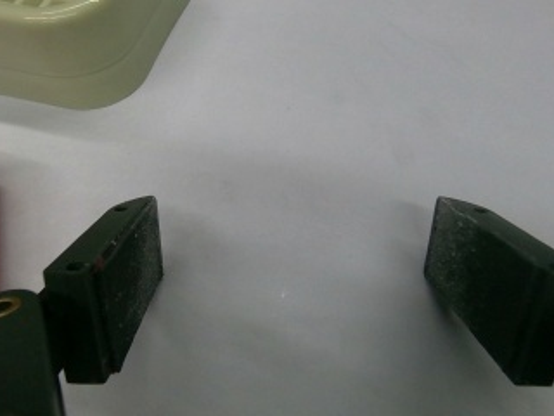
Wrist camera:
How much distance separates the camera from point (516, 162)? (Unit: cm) roughly 12.4 cm
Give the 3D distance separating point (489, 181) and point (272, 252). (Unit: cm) roughly 7.2 cm
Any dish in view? yes
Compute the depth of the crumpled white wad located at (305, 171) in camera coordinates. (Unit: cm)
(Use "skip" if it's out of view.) skip
